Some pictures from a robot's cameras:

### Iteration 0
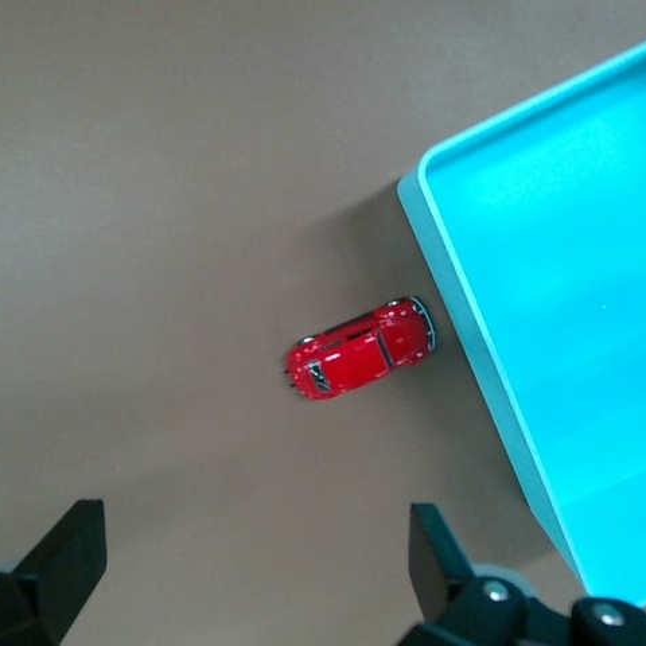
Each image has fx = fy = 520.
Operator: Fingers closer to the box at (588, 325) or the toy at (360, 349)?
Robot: toy

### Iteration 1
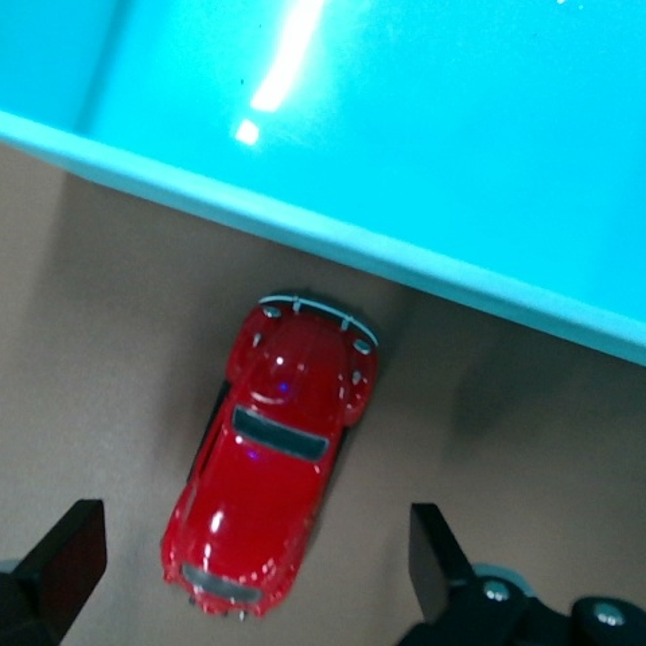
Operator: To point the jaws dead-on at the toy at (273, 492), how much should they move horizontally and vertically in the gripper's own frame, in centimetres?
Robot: right: 0.4, up: 1.0

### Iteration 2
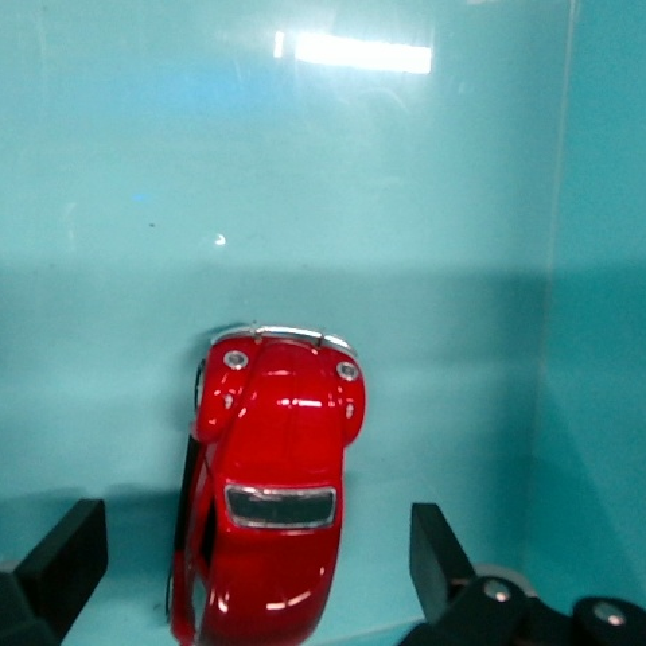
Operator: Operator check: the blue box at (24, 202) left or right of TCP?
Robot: left
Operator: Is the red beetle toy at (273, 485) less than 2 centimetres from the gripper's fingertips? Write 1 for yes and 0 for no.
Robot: 0

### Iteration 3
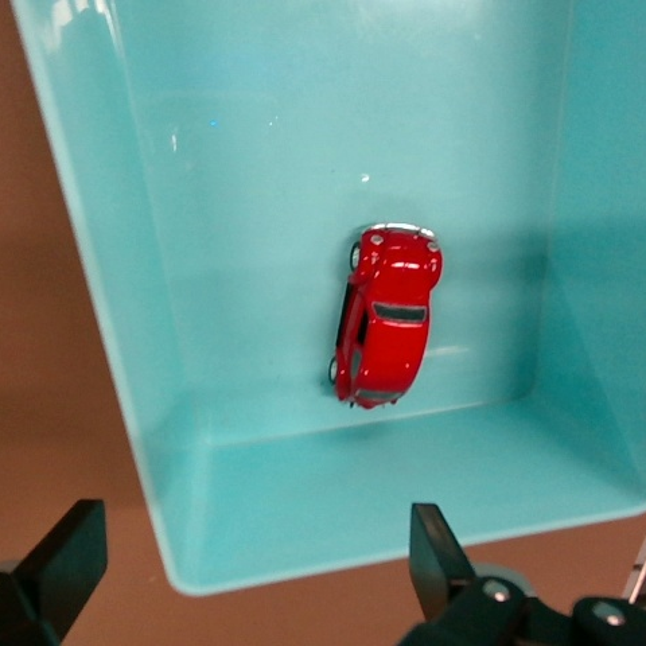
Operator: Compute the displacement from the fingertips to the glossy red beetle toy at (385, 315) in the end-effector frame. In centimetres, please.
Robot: right: 5.8, up: 5.2, forward: 11.1
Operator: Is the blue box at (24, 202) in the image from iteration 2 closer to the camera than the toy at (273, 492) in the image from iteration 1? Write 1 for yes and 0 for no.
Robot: 1
